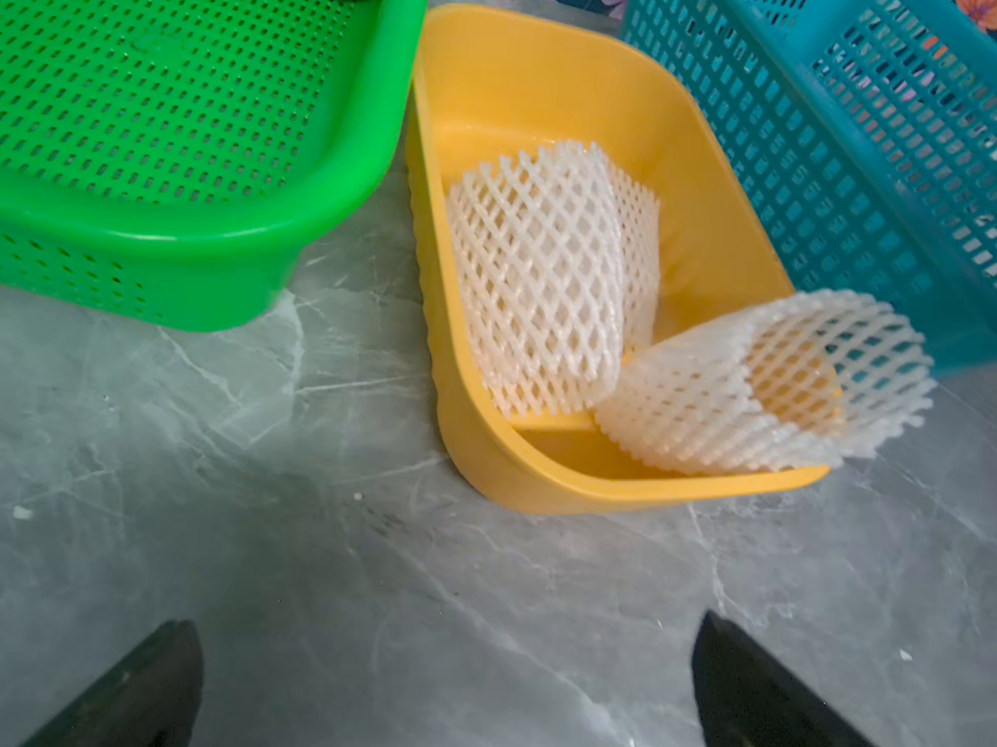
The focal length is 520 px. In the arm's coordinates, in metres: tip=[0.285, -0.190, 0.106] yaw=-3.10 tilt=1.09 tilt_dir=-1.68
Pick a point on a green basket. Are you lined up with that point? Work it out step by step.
Green basket: pixel (62, 102)
Where the gripper would land if lowered straight down: (374, 682)
Offset right in the image ~ -0.168 m
Offset up in the image ~ 0.216 m
Image right, in the arm's axes = (cos(yaw), sin(yaw)) = (cos(-3.10), sin(-3.10)) = (-0.999, -0.042)
Image up, in the arm's axes = (-sin(yaw), cos(yaw)) = (0.042, -0.999)
Move = offset right * image right + offset up * image up = -0.168 * (-0.999, -0.042) + 0.216 * (0.042, -0.999) = (0.177, -0.209) m
Goal = tip + move = (0.285, -0.190) + (0.177, -0.209) = (0.462, -0.399) m
Distance to move = sqrt(0.177**2 + (-0.209)**2) = 0.274 m
Lined up (within 0.02 m)? 0.274 >= 0.02, so no
